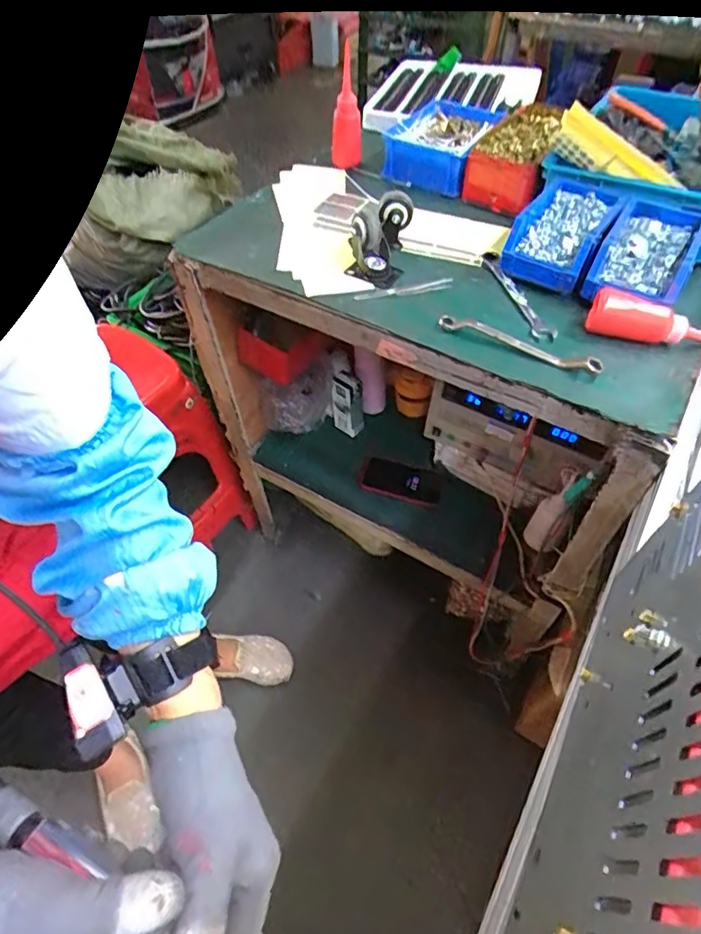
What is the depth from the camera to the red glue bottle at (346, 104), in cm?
81.3
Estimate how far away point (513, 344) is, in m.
0.572
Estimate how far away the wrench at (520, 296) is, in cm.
63.3
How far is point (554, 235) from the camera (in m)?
0.633
